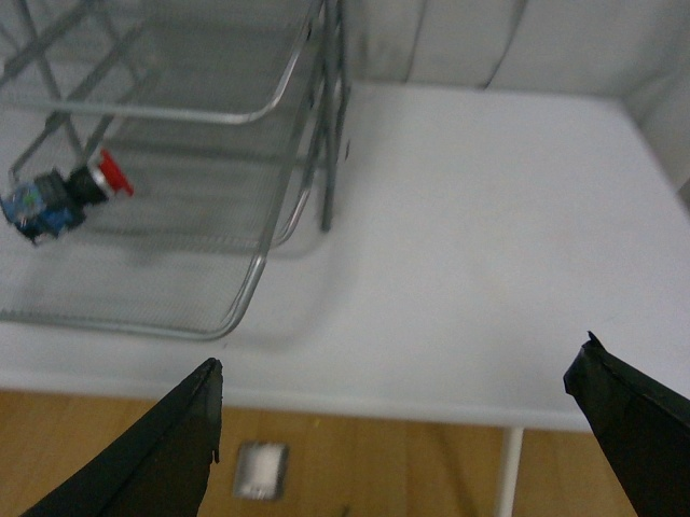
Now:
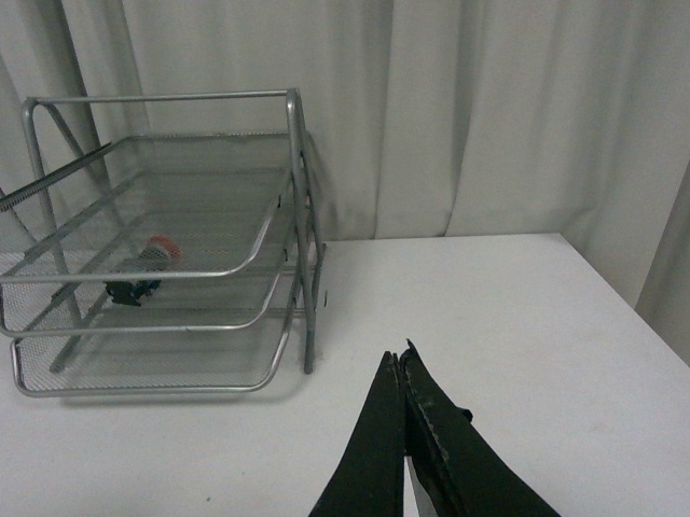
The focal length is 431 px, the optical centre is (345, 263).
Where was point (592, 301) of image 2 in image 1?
[638, 183]
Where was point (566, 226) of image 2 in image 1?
[631, 91]
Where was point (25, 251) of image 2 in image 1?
[3, 64]
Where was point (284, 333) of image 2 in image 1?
[304, 189]
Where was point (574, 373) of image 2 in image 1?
[601, 259]
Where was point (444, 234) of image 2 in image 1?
[488, 84]
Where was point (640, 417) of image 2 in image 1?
[659, 311]
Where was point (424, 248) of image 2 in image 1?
[462, 100]
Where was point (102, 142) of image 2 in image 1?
out of view
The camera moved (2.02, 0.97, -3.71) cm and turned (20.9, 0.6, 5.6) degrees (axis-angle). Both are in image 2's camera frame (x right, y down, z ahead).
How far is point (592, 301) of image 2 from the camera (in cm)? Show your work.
In image 1: (638, 183)
Lens distortion: small
Corrected for the turn = (638, 183) rotated by (-20.9, -0.6, -5.6) degrees = (627, 314)
Shift in x = 627 - 592 = 35 px
Pixels from centre = 627 - 345 = 282 px
Depth = (focal length · move right - pixels from centre · move ahead) / shift = (431 · 2.02 - 282 · (-3.71)) / 35 = (870.62 - (-1046.22)) / 35 = 1916.84 / 35 = 54.8 cm
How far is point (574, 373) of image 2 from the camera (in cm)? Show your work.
In image 1: (601, 259)
Lens distortion: small
Corrected for the turn = (601, 259) rotated by (-20.9, -0.6, -5.6) degrees = (615, 395)
Shift in x = 615 - 574 = 41 px
Pixels from centre = 615 - 345 = 270 px
Depth = (focal length · move right - pixels from centre · move ahead) / shift = (431 · 2.02 - 270 · (-3.71)) / 41 = (870.62 - (-1001.7)) / 41 = 1872.32 / 41 = 45.7 cm
